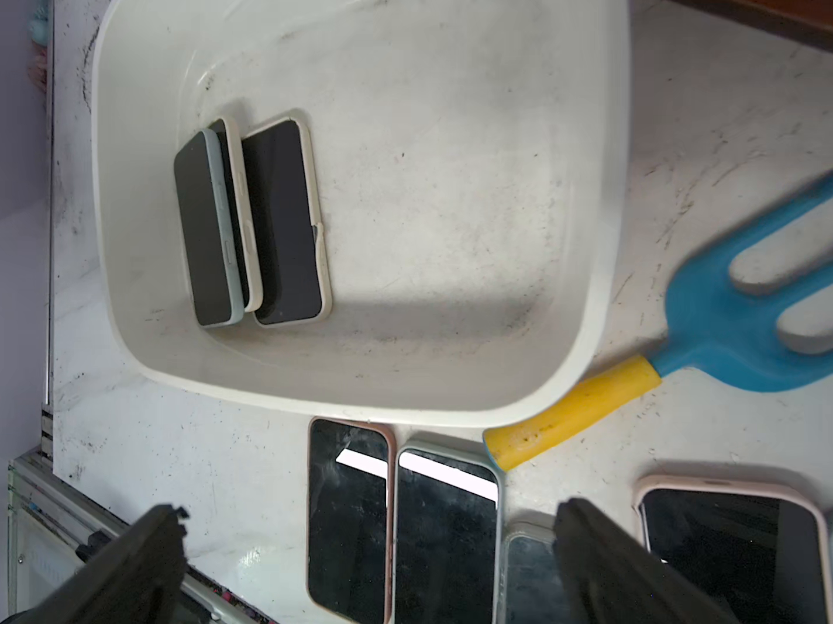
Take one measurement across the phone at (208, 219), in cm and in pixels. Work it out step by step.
Real size ≈ 14.8 cm
Edge pixels: (196, 134), (224, 324)
Size in the image = sqrt((224 - 196)^2 + (324 - 134)^2) = 192 px
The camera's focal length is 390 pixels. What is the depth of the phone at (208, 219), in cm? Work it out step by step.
Distance from the camera = focal length * real size / size in the image = 390 * 14.8 / 192 = 30.1 cm
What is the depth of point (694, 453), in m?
0.21
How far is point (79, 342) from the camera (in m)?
0.50
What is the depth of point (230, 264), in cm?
31.4
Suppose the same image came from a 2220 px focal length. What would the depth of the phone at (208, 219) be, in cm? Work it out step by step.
Distance from the camera = focal length * real size / size in the image = 2220 * 14.8 / 192 = 171.1 cm
